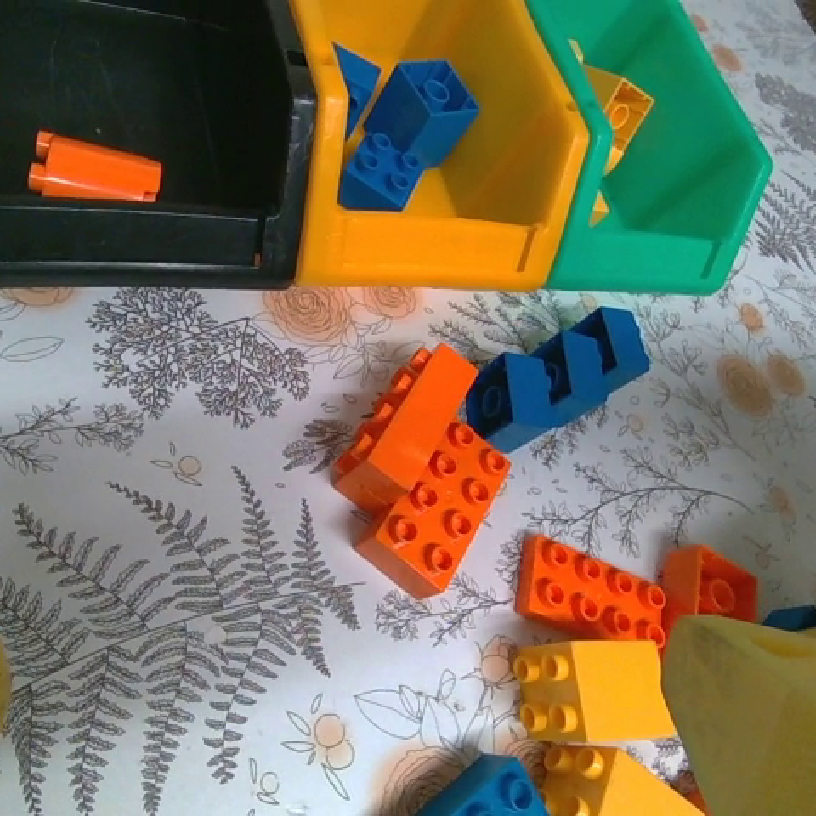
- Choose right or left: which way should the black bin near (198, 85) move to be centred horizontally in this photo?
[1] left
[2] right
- [2]
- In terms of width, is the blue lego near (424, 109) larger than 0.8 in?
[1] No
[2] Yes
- [2]
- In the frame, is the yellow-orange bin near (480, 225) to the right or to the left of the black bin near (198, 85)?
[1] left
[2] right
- [2]
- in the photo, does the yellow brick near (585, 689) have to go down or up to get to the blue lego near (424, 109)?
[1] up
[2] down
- [1]
